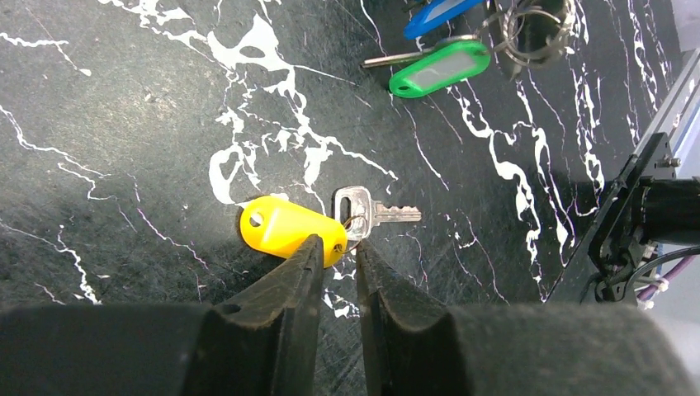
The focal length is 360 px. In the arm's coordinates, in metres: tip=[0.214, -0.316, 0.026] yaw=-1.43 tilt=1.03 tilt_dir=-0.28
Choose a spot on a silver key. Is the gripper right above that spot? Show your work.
Silver key: pixel (372, 214)
Where the gripper would land: (333, 243)
Error right in the image ≈ 0.026 m
Error up in the image ≈ 0.011 m
Image right, in the arm's axes = (cos(yaw), sin(yaw)) = (cos(-1.43), sin(-1.43)) = (0.140, -0.990)
Image up, in the arm's axes = (-sin(yaw), cos(yaw)) = (0.990, 0.140)
Move = error right × image right + error up × image up = 0.026 × (0.140, -0.990) + 0.011 × (0.990, 0.140) = (0.015, -0.024) m
Goal = tip + move = (0.214, -0.316) + (0.015, -0.024) = (0.229, -0.340) m
Length of the move = √(0.015² + (-0.024)²) = 0.028 m
Lined up (within 0.02 m)? 0.028 ≥ 0.02, so no
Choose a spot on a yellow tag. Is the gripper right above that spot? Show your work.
Yellow tag: pixel (278, 223)
Where the gripper would land: (333, 243)
Error right in the image ≈ -0.026 m
Error up in the image ≈ 0.009 m
Image right, in the arm's axes = (cos(yaw), sin(yaw)) = (cos(-1.43), sin(-1.43)) = (0.140, -0.990)
Image up, in the arm's axes = (-sin(yaw), cos(yaw)) = (0.990, 0.140)
Move = error right × image right + error up × image up = -0.026 × (0.140, -0.990) + 0.009 × (0.990, 0.140) = (0.005, 0.027) m
Goal = tip + move = (0.214, -0.316) + (0.005, 0.027) = (0.219, -0.289) m
Length of the move = √(0.005² + 0.027²) = 0.027 m
Lined up (within 0.02 m)? 0.027 ≥ 0.02, so no
